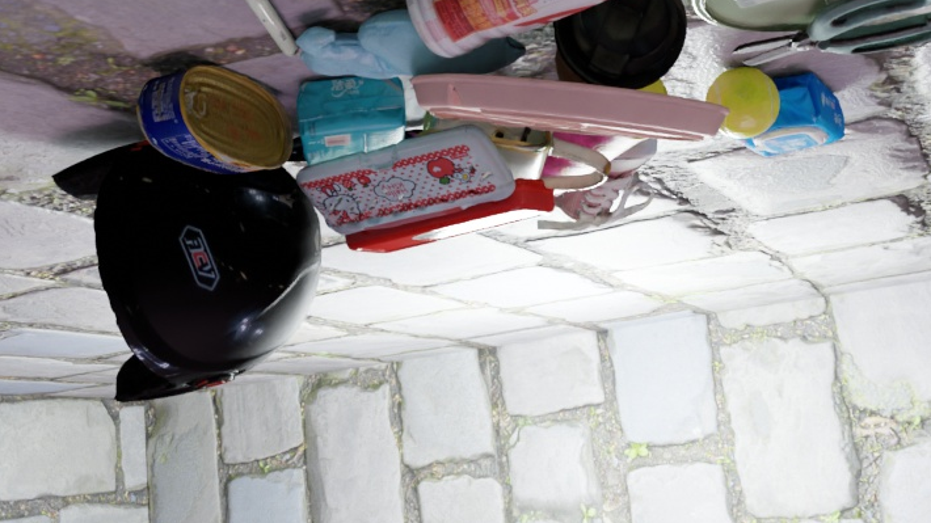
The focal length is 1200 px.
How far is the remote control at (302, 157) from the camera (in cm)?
115.7
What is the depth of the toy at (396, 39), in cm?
89.1
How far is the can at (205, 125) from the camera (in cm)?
98.6
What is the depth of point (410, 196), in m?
1.05
